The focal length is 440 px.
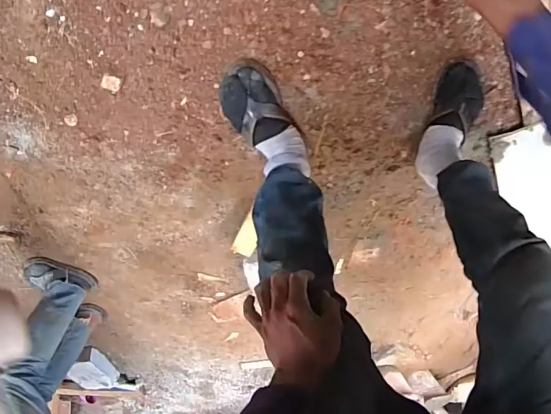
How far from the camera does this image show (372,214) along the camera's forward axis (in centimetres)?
109.9

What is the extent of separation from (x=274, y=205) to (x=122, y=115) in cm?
41.1

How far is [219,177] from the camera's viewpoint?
1.02 m

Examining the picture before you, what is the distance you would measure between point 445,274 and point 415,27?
0.78 meters

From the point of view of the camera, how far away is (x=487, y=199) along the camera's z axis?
0.64 m

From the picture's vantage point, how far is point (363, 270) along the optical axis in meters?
1.24

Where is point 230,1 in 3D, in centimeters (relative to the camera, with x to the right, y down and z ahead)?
(-9.0, -36.8, 72.8)

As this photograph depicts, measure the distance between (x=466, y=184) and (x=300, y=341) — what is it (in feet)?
1.34

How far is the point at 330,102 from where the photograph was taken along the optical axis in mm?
884

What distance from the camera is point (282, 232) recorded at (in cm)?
69.0

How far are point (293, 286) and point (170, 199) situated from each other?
59.8 centimetres

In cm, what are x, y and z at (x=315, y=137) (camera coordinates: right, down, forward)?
(8.9, -15.2, 94.9)

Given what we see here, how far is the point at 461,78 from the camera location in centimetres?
78.3

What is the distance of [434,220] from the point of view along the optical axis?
43.23 inches

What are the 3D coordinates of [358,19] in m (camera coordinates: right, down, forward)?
(0.152, -0.348, 0.749)

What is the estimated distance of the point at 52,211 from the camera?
3.702 feet
